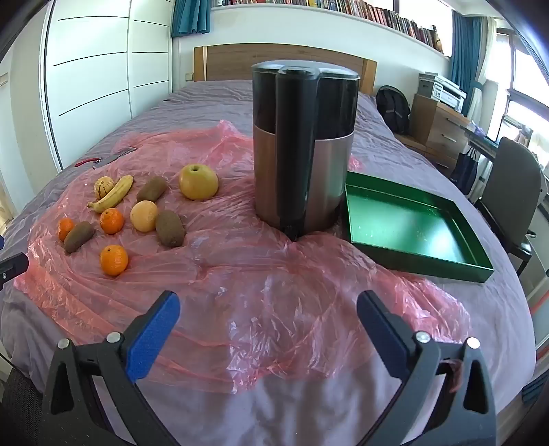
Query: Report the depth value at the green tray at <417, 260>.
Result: About 23.0 cm.
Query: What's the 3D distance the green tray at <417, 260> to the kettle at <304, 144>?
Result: About 21.6 cm.
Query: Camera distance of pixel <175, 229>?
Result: About 27.9 cm.
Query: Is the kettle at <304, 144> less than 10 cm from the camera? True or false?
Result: False.
